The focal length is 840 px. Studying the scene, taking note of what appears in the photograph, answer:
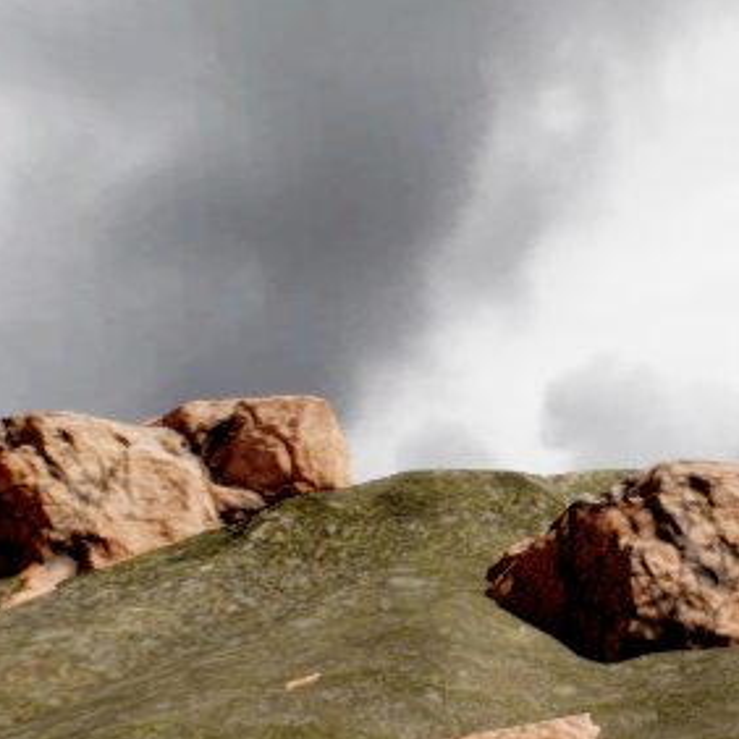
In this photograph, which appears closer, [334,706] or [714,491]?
[334,706]

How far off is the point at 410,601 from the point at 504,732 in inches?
519

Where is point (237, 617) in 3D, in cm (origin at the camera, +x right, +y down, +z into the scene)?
(-508, 1021, 3460)

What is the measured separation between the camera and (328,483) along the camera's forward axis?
55696 mm

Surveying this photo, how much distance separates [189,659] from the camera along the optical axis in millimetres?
28024

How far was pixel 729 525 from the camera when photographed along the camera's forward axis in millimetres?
23687

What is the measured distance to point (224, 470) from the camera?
187 ft

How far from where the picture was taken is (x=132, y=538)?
50.3 meters

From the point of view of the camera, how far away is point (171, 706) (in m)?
20.7

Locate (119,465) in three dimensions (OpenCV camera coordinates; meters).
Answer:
(-14.54, 6.27, 54.38)

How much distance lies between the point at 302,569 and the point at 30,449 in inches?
825

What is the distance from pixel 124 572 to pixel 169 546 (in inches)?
151

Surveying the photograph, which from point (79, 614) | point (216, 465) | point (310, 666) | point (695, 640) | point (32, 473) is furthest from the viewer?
point (216, 465)

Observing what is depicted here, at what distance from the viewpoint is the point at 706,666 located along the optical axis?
17.6m

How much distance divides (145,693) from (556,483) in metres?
32.4

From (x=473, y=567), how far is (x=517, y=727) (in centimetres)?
1867

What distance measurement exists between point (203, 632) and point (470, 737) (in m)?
18.8

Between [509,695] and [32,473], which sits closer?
[509,695]

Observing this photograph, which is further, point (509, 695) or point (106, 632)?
point (106, 632)

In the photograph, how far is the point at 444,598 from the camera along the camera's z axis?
2860 cm

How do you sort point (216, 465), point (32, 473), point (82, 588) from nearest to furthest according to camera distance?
1. point (82, 588)
2. point (32, 473)
3. point (216, 465)

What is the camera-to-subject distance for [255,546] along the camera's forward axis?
43.9 metres

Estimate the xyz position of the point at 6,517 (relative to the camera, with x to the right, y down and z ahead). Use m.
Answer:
(-19.37, 8.65, 50.51)
